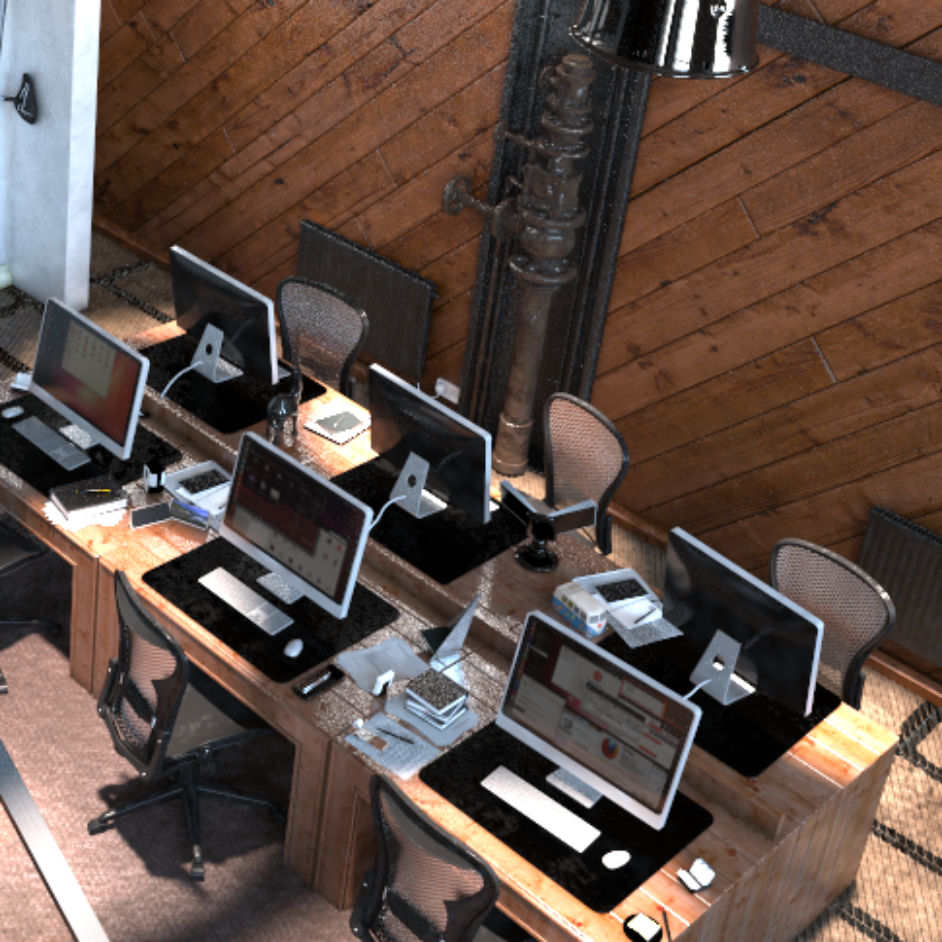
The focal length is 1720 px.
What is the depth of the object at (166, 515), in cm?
731.3
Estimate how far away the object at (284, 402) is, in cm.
798.4
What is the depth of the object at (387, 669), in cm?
665.3
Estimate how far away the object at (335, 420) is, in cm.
817.2
